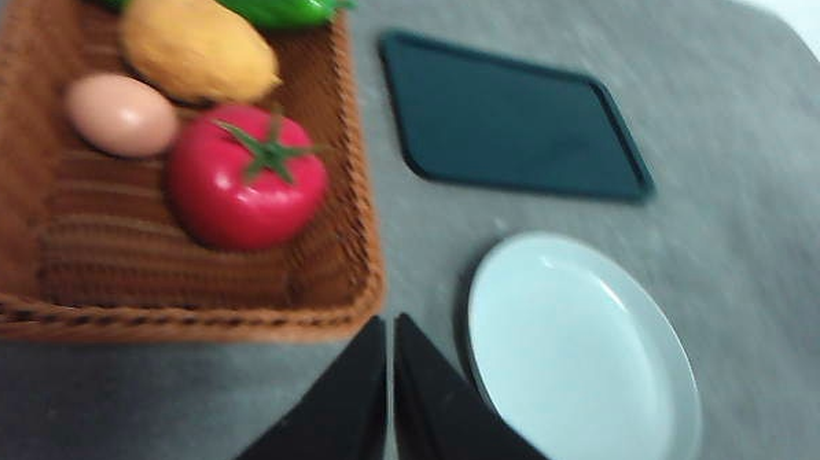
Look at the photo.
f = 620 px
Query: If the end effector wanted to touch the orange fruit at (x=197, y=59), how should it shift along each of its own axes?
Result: 11.4 cm left, 1.1 cm up, 26.1 cm forward
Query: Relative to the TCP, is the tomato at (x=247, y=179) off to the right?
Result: No
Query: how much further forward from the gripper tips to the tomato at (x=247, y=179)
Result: 18.7 cm
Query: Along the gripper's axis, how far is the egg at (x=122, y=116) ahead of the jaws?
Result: 22.4 cm
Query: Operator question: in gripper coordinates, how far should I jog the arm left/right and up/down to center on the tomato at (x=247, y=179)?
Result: 7.2 cm left, 3.6 cm down
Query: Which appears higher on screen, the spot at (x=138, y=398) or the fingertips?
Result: The fingertips
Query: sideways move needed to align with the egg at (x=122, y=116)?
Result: 14.6 cm left
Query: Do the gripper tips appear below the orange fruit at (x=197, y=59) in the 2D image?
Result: Yes
